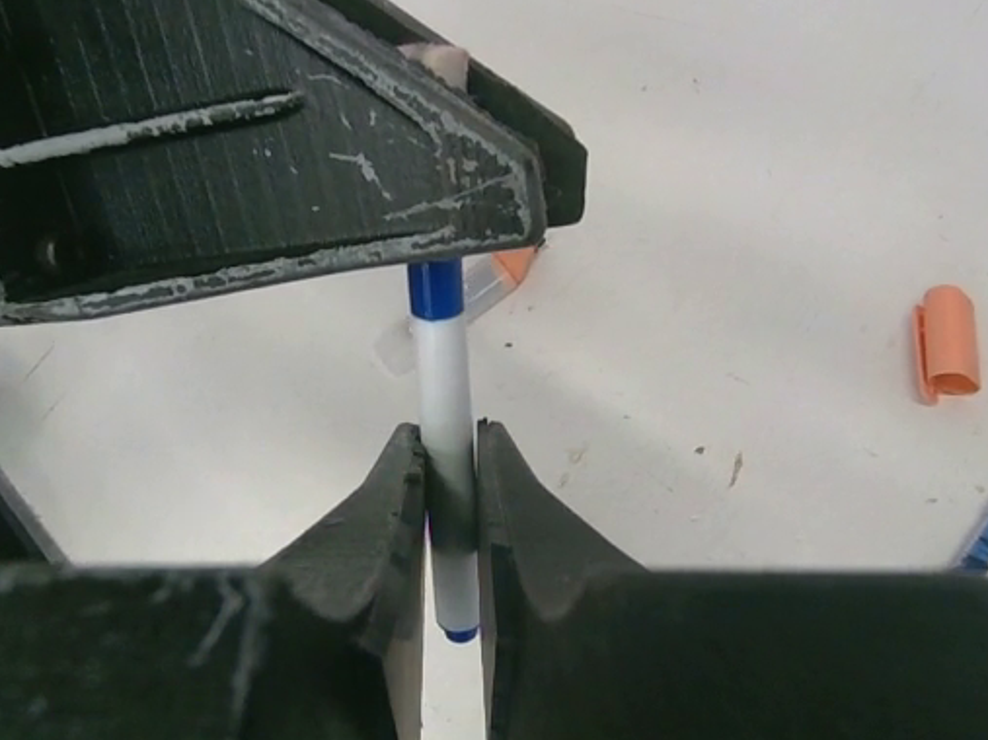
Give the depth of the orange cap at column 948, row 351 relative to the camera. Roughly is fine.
About 28cm from the camera.
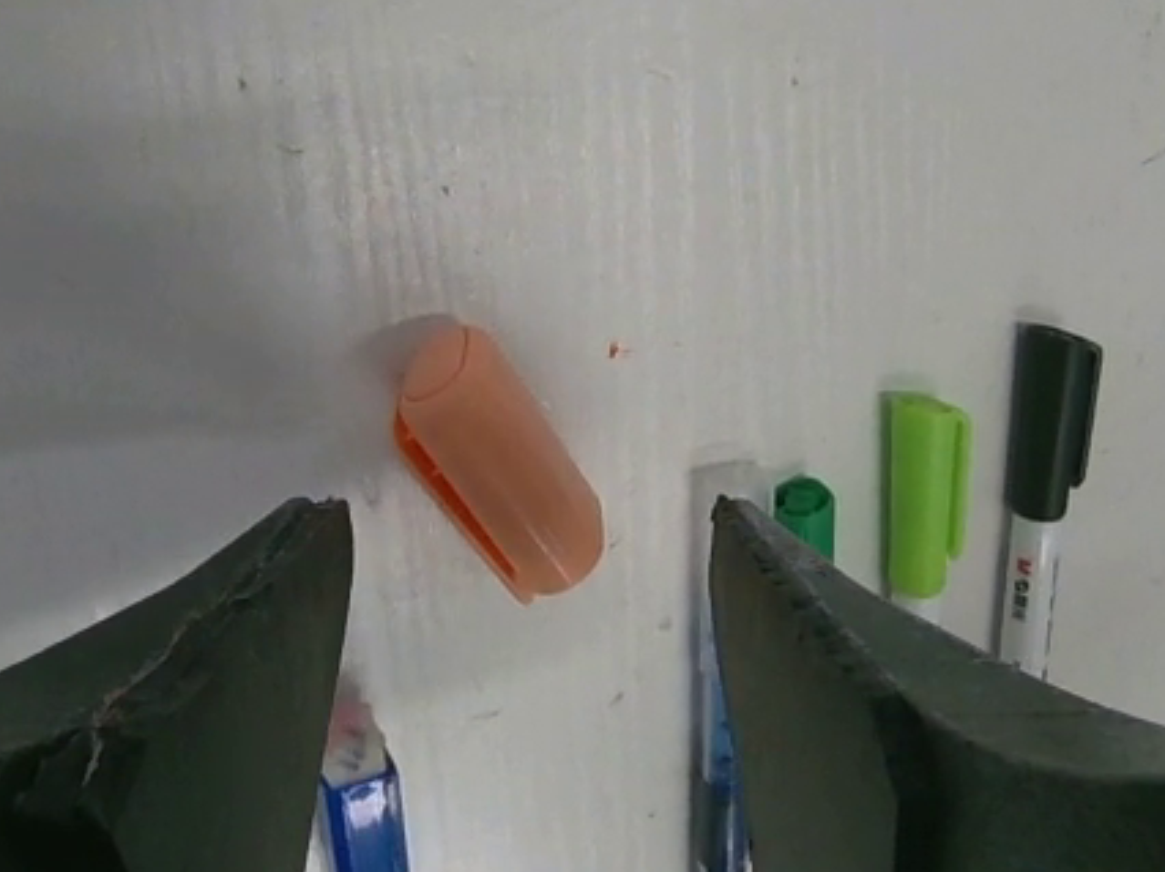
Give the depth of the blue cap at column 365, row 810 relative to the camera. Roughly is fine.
About 17cm from the camera.
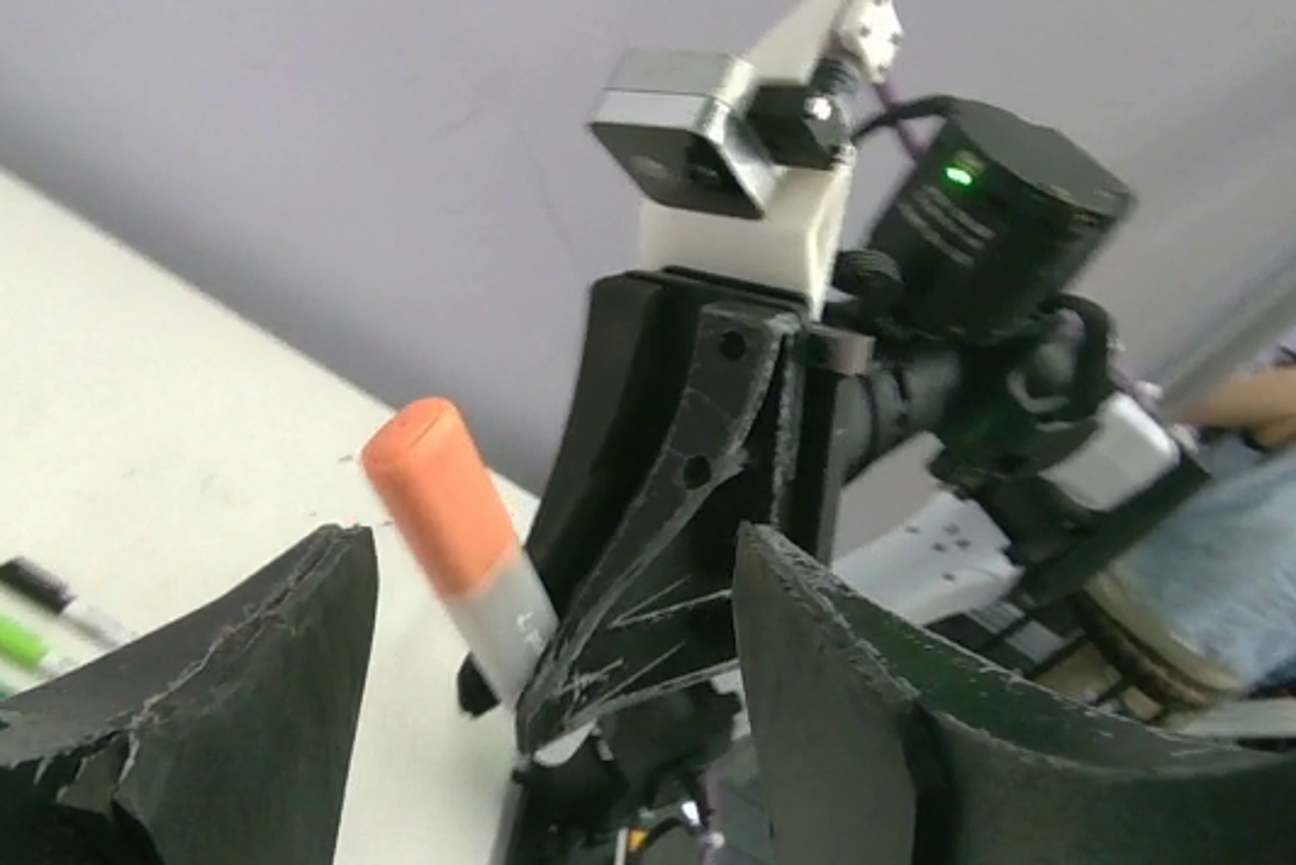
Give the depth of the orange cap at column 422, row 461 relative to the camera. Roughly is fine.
About 19cm from the camera.
